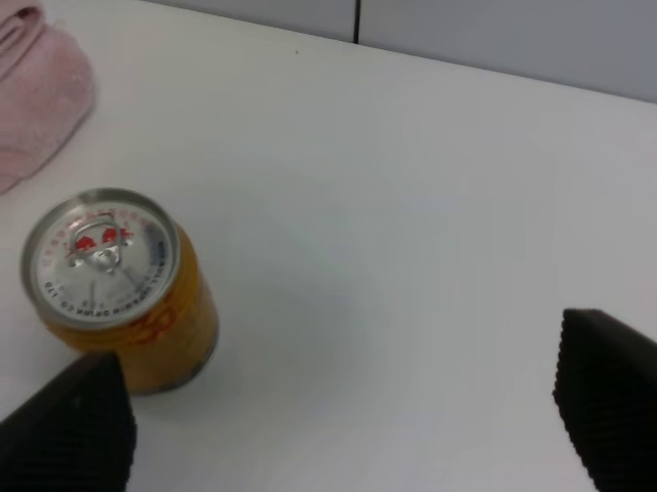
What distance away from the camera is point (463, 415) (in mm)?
298

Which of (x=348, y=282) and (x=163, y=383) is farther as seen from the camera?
(x=348, y=282)

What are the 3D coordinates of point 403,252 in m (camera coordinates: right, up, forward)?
(0.040, -0.004, 0.337)

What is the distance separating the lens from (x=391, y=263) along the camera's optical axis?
0.334m

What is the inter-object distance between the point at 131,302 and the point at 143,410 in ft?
0.294

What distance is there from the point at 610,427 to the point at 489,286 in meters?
0.237

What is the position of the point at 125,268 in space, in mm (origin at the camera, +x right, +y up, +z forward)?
(-76, -8, 232)

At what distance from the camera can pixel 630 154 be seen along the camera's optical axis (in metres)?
0.373

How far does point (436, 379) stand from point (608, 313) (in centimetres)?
9.9

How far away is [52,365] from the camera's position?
299mm

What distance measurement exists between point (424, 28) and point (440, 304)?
0.566ft

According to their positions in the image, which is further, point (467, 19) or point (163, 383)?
point (467, 19)

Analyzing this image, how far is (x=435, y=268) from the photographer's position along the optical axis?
1.095 ft

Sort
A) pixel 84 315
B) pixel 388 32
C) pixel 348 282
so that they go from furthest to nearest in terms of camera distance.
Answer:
pixel 388 32
pixel 348 282
pixel 84 315

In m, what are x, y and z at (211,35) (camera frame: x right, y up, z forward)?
(-0.075, 0.134, 0.400)

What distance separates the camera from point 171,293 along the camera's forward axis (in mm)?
231

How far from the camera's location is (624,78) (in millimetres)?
379

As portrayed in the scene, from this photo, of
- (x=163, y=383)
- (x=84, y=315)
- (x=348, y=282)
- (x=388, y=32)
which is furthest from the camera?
(x=388, y=32)

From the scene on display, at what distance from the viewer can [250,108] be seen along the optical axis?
376 millimetres

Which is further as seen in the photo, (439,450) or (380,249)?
(380,249)

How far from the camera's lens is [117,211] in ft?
0.793

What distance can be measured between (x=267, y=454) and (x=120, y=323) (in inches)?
4.12

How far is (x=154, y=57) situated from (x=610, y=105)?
0.283m
